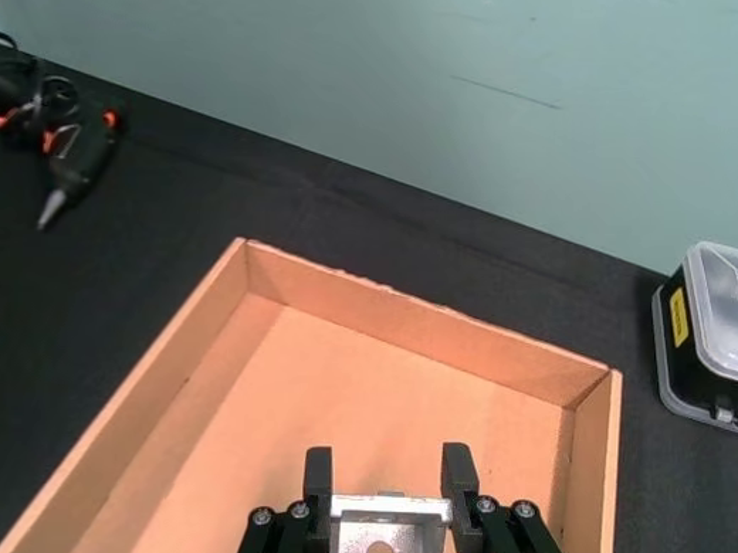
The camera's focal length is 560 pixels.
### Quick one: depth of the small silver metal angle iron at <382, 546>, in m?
0.148

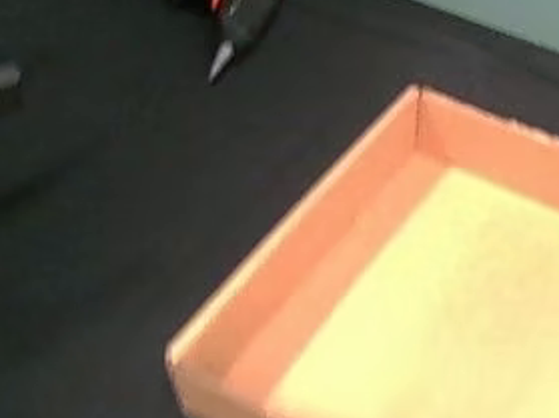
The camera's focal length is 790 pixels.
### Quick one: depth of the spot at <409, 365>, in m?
0.336

